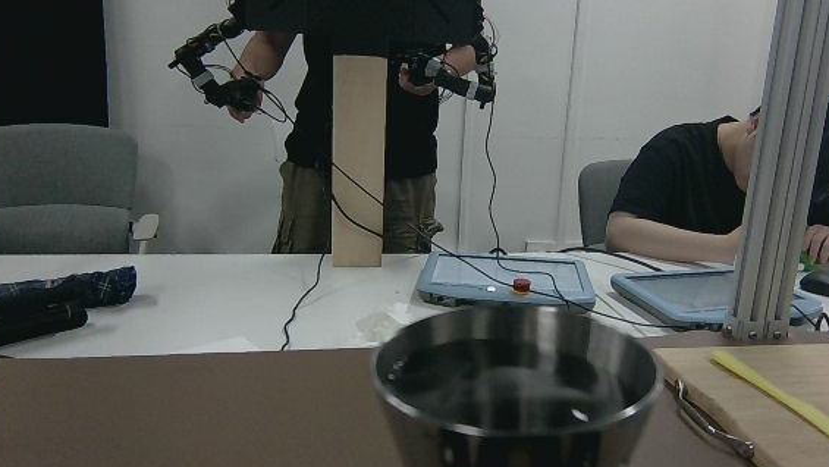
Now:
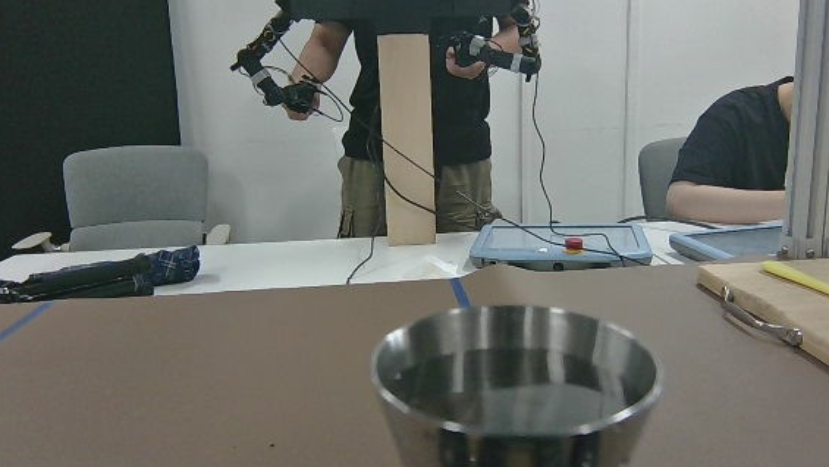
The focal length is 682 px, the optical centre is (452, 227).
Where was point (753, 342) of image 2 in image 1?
[707, 450]
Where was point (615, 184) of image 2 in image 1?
[551, 193]
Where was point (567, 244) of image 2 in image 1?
[515, 285]
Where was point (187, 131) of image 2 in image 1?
[115, 109]
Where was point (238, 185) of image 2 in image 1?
[168, 171]
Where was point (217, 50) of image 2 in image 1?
[153, 28]
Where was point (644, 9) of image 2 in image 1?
[592, 24]
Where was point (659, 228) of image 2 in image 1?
[600, 261]
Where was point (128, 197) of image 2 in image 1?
[48, 179]
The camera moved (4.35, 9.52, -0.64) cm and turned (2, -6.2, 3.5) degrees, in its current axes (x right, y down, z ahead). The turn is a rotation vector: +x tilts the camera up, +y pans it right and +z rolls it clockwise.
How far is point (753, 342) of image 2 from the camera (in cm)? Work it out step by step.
Match in image 1: (707, 450)
Lens distortion: small
Corrected for the turn = (707, 450) rotated by (-2, 6.2, -3.5) degrees = (814, 469)
Parallax in y = 469 − 342 = 127 px
Pixels from centre = 469 − 227 = 242 px
Depth = (focal length × move down − pixels from centre × move ahead) / parallax = (682 × 9.52 − 242 × (-0.64)) / 127 = (6492.64 − (-154.88)) / 127 = 6647.52 / 127 = 52.3 cm
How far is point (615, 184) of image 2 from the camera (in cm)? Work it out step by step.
Match in image 1: (551, 193)
Lens distortion: small
Corrected for the turn = (551, 193) rotated by (-2, 6.2, -3.5) degrees = (626, 208)
Parallax in y = 208 − 184 = 24 px
Pixels from centre = 208 − 227 = -19 px
Depth = (focal length × move down − pixels from centre × move ahead) / parallax = (682 × 9.52 − (-19) × (-0.64)) / 24 = (6492.64 − 12.16) / 24 = 6480.48 / 24 = 270.0 cm
